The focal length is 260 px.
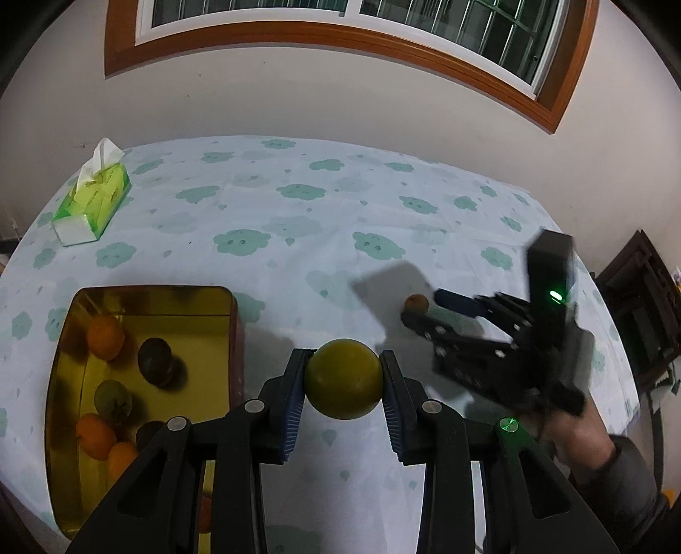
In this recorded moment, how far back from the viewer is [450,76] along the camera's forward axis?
506 mm

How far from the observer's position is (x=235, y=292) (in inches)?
9.61

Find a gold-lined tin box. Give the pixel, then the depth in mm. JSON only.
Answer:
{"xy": [149, 293], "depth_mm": 177}

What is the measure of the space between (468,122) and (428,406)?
860 millimetres

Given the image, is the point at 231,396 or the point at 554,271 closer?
the point at 554,271

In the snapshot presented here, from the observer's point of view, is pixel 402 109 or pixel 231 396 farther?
pixel 402 109

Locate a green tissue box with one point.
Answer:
(91,200)

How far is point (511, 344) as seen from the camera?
16.3 cm

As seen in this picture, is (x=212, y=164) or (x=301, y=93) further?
(x=301, y=93)

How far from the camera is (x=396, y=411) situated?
80 millimetres

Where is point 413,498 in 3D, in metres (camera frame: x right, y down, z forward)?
(0.058, 0.170, 0.157)

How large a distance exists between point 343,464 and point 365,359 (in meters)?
0.127

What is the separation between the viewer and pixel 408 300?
25.7cm

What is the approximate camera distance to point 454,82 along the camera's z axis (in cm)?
52.4

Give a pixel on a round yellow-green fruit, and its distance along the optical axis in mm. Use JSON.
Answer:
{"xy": [343, 383], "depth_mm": 96}

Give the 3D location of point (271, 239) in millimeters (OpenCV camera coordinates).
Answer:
(-82, -57, 294)

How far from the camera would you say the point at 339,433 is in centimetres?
18.5

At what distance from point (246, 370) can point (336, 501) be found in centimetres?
13.0

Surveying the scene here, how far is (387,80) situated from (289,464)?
807mm

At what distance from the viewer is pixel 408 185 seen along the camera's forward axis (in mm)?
437
